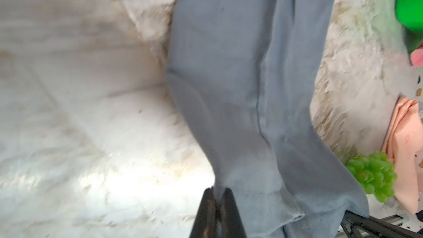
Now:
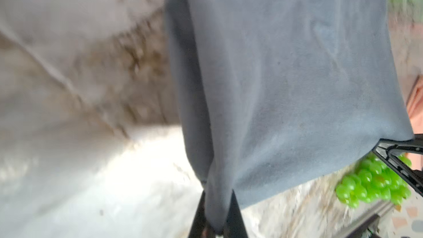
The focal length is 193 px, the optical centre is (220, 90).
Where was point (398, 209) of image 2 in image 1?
hidden
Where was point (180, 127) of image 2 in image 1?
hidden
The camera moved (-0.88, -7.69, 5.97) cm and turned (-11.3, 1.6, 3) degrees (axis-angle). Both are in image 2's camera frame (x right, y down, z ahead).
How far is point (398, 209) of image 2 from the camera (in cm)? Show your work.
Same point in image 1: hidden, so can't triangulate
Estimated depth ≈ 59.3 cm
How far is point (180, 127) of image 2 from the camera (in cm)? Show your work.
Same point in image 1: hidden, so can't triangulate
Estimated depth ≈ 12.7 cm
